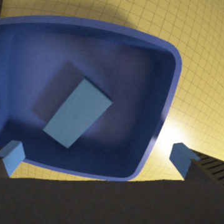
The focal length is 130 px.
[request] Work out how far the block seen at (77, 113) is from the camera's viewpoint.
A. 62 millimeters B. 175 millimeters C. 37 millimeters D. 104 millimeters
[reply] D. 104 millimeters
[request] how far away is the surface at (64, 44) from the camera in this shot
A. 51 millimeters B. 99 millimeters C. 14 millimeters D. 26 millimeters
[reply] B. 99 millimeters
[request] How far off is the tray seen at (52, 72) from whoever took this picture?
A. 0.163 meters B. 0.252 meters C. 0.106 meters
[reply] C. 0.106 meters
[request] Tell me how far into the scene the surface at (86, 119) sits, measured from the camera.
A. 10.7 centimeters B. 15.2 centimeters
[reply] A. 10.7 centimeters
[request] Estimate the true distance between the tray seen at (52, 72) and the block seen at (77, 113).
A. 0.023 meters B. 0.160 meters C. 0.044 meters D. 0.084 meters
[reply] C. 0.044 meters
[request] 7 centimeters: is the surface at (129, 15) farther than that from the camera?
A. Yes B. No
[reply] A. Yes
